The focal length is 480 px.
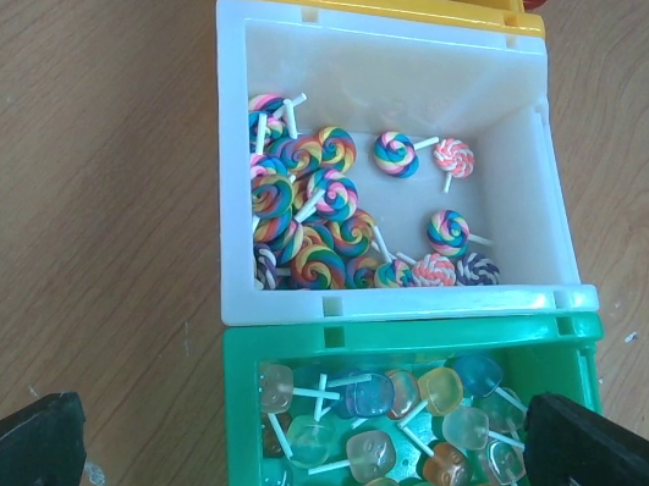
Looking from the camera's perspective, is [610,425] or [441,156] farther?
[441,156]

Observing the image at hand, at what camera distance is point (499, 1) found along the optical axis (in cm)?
27.0

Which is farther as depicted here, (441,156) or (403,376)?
(441,156)

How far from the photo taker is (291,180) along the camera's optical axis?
0.231 m

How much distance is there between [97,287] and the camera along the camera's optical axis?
209 mm

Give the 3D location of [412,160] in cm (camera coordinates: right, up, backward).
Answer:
(4.7, 4.4, -26.2)

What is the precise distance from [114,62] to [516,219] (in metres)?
0.222

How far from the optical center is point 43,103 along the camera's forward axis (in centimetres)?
22.3

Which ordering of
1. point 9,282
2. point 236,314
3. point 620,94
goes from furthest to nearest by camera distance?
point 620,94 → point 9,282 → point 236,314

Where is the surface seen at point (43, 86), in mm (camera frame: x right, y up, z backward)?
(-136, 76, -225)

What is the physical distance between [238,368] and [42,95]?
17.5 cm

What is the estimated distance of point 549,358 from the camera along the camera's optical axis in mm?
229

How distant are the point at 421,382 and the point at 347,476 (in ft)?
0.181

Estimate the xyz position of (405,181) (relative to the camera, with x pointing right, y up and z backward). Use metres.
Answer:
(0.044, 0.034, -0.266)

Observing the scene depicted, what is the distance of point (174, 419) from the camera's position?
8.02 inches

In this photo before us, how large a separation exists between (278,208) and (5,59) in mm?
153

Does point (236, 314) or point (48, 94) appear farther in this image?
point (48, 94)

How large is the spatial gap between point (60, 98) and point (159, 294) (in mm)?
108

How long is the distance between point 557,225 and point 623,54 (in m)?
0.196

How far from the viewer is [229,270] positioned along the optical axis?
14.8 cm

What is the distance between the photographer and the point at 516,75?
225 millimetres

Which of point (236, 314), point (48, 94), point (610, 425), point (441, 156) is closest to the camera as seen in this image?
point (610, 425)

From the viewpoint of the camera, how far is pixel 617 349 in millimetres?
280
